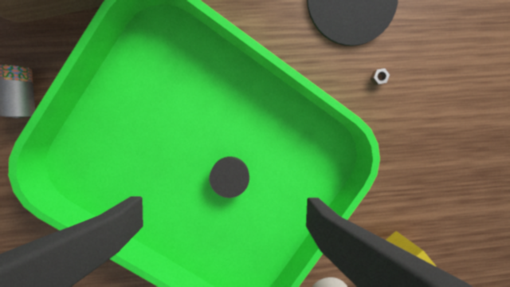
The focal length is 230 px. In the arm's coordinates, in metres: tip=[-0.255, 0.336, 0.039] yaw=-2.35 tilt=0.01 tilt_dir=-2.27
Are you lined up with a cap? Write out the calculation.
Cap: pixel (229, 177)
Where the gripper would land: (232, 170)
Gap right in the image ≈ -0.003 m
Gap up in the image ≈ -0.007 m
Image right, in the arm's axes = (cos(yaw), sin(yaw)) = (cos(-2.35), sin(-2.35)) = (-0.703, -0.711)
Image up, in the arm's axes = (-sin(yaw), cos(yaw)) = (0.711, -0.703)
Move = gap right × image right + gap up × image up = -0.003 × (-0.703, -0.711) + (-0.007) × (0.711, -0.703) = (-0.003, 0.007) m
Target = tip + move = (-0.255, 0.336) + (-0.003, 0.007) = (-0.258, 0.343) m
Length of the move = √((-0.003)² + 0.007²) = 0.008 m
Lined up (within 0.02 m)? 0.008 < 0.02, so yes
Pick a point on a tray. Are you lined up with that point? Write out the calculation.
Tray: pixel (166, 139)
Where the gripper would land: (232, 170)
Gap right in the image ≈ -0.075 m
Gap up in the image ≈ 0.032 m
Image right, in the arm's axes = (cos(yaw), sin(yaw)) = (cos(-2.35), sin(-2.35)) = (-0.703, -0.711)
Image up, in the arm's axes = (-sin(yaw), cos(yaw)) = (0.711, -0.703)
Move = gap right × image right + gap up × image up = -0.075 × (-0.703, -0.711) + 0.032 × (0.711, -0.703) = (0.075, 0.031) m
Target = tip + move = (-0.255, 0.336) + (0.075, 0.031) = (-0.180, 0.367) m
Length of the move = √(0.075² + 0.031²) = 0.081 m
Lined up (within 0.02 m)? 0.081 ≥ 0.02, so no
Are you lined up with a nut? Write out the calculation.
Nut: pixel (383, 74)
Where the gripper would land: (232, 170)
Gap right in the image ≈ 0.172 m
Gap up in the image ≈ 0.112 m
Image right, in the arm's axes = (cos(yaw), sin(yaw)) = (cos(-2.35), sin(-2.35)) = (-0.703, -0.711)
Image up, in the arm's axes = (-sin(yaw), cos(yaw)) = (0.711, -0.703)
Move = gap right × image right + gap up × image up = 0.172 × (-0.703, -0.711) + 0.112 × (0.711, -0.703) = (-0.041, -0.201) m
Target = tip + move = (-0.255, 0.336) + (-0.041, -0.201) = (-0.296, 0.135) m
Length of the move = √((-0.041)² + (-0.201)²) = 0.205 m
Lined up (within 0.02 m)? 0.205 ≥ 0.02, so no
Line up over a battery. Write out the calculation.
Battery: pixel (16, 92)
Where the gripper would land: (232, 170)
Gap right in the image ≈ -0.215 m
Gap up in the image ≈ 0.078 m
Image right, in the arm's axes = (cos(yaw), sin(yaw)) = (cos(-2.35), sin(-2.35)) = (-0.703, -0.711)
Image up, in the arm's axes = (-sin(yaw), cos(yaw)) = (0.711, -0.703)
Move = gap right × image right + gap up × image up = -0.215 × (-0.703, -0.711) + 0.078 × (0.711, -0.703) = (0.207, 0.098) m
Target = tip + move = (-0.255, 0.336) + (0.207, 0.098) = (-0.048, 0.434) m
Length of the move = √(0.207² + 0.098²) = 0.229 m
Already lined up (within 0.02 m)? 0.229 ≥ 0.02, so no
